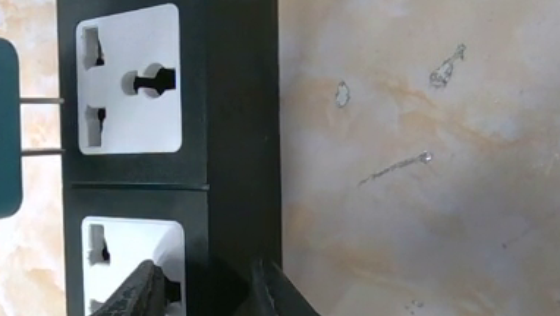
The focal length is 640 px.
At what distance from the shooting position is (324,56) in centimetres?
15.8

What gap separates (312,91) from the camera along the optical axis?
16.0cm

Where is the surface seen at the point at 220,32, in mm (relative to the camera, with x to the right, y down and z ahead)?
(-13, -28, 142)

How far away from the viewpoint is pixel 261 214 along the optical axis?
0.15 meters

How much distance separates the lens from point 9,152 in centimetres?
13.6

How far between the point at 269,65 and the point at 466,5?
47 mm

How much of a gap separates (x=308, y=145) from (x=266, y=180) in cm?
1.5

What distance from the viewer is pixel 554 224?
0.13 meters

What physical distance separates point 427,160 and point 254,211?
4.1 centimetres

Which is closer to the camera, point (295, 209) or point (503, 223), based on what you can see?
point (503, 223)

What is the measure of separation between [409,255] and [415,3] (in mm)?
57

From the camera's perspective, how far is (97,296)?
0.510 ft

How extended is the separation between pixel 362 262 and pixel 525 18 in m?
0.06

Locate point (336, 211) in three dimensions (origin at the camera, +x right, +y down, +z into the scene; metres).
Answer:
(0.014, 0.013, 0.157)

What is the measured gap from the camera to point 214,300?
14.1 centimetres

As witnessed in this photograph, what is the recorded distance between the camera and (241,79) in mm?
147

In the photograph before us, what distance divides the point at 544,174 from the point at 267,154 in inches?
2.41

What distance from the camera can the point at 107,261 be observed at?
0.514 ft

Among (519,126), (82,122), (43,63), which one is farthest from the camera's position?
(43,63)

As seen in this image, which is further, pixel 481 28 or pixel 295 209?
pixel 295 209

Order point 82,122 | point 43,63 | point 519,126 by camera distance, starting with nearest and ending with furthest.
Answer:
point 519,126 → point 82,122 → point 43,63

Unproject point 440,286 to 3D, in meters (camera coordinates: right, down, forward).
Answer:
(0.036, 0.029, 0.145)

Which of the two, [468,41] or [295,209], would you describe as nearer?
[468,41]
